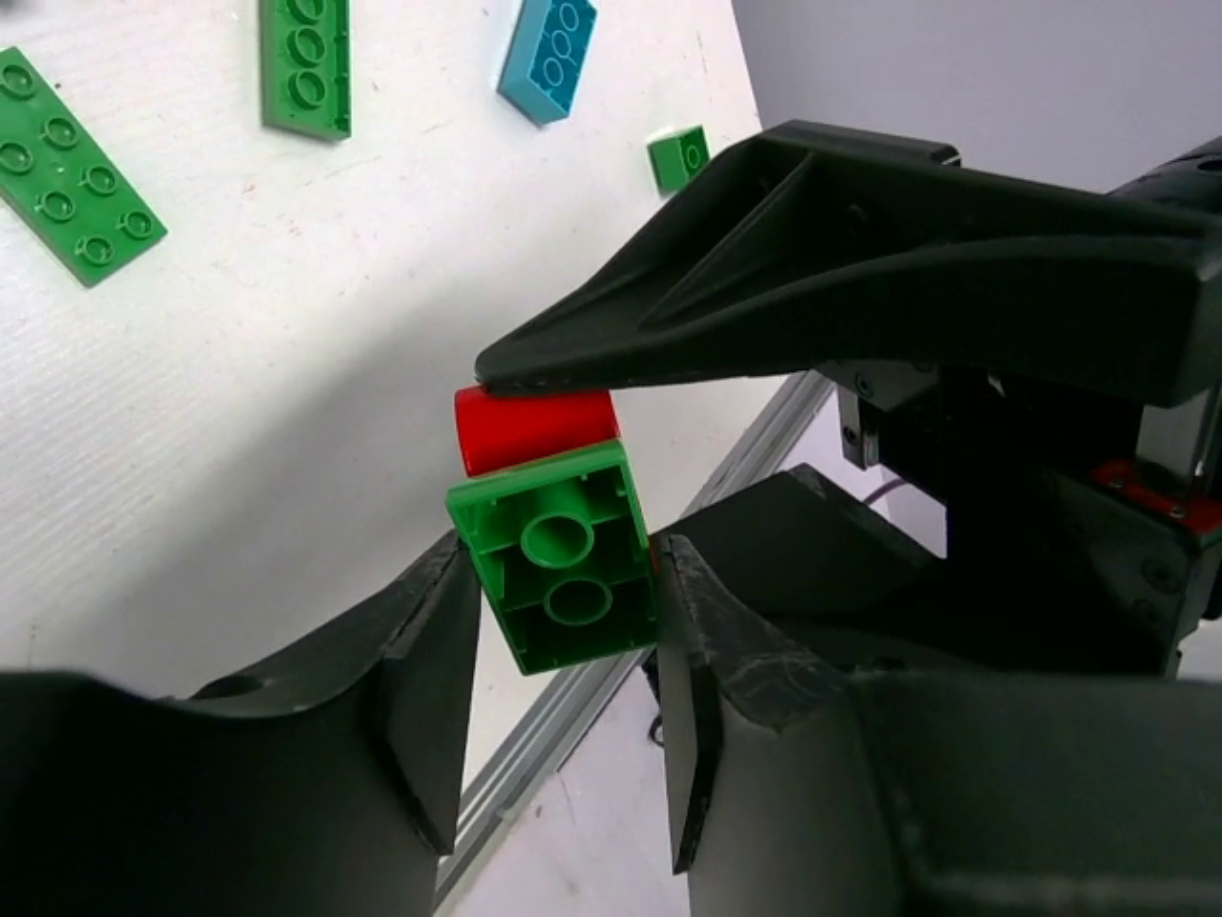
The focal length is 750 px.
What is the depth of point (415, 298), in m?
0.347
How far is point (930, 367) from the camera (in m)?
0.152
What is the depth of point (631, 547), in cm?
14.5
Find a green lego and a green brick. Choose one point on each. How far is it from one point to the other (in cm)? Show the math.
Green lego: pixel (308, 65), depth ≈ 29.3 cm
Green brick: pixel (554, 533), depth ≈ 13.9 cm
Gap across the image ≈ 20.0 cm
Depth gap = 29.3 − 13.9 = 15.4 cm
Total distance = √(gap across the image² + depth gap²) = √(20.0² + 15.4²) = 25.2 cm
